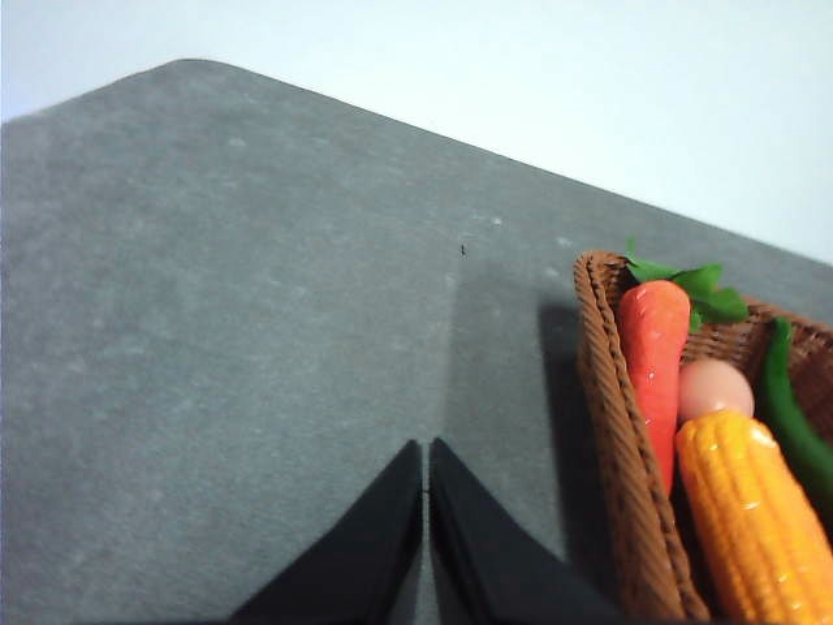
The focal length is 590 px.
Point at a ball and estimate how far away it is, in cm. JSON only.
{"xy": [715, 388], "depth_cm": 32.3}
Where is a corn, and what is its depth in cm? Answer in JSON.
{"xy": [755, 522], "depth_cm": 23.9}
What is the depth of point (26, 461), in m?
0.229
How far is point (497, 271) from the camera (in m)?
0.476
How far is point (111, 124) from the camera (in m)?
0.489
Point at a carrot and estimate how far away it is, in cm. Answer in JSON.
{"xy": [654, 371], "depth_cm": 31.9}
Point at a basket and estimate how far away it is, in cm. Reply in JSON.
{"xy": [625, 483], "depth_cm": 22.5}
